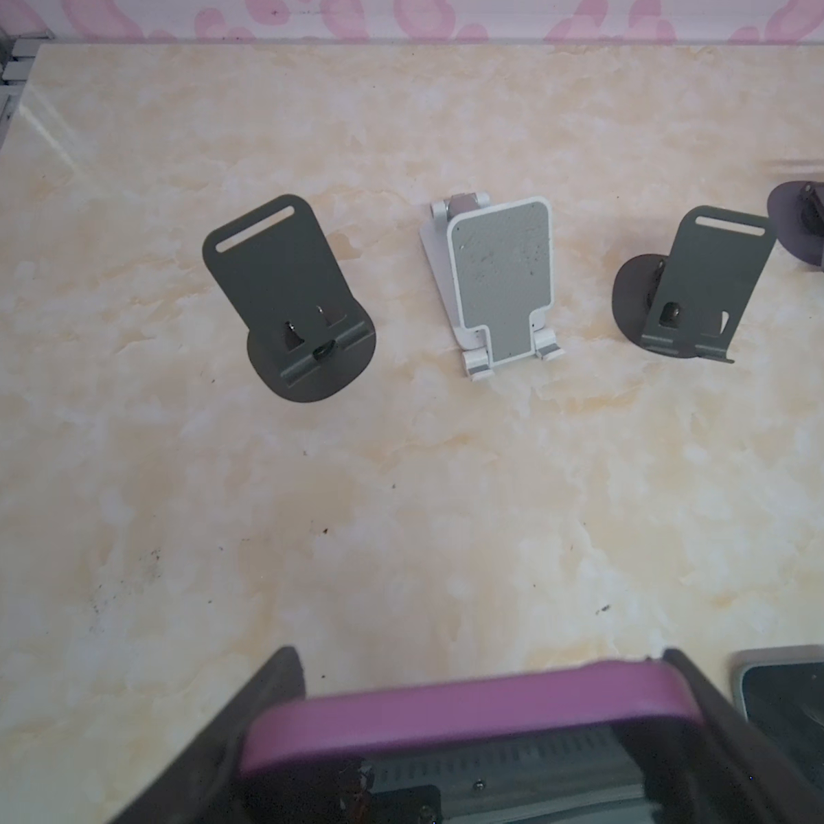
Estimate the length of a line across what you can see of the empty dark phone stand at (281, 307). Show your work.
Real size ≈ 5.7 cm
Edge pixels: (247, 326), (343, 275)
Apparent size = sqrt((343 - 247)^2 + (326 - 275)^2) = 109 px
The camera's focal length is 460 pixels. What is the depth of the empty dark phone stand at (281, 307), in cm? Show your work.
Distance = focal length * real size / apparent size = 460 * 5.7 / 109 = 24.1 cm
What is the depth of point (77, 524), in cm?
27.2
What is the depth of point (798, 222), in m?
0.379
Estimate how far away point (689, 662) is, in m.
0.087
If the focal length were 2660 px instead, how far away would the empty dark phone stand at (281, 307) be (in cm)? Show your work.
Distance = focal length * real size / apparent size = 2660 * 5.7 / 109 = 139.1 cm
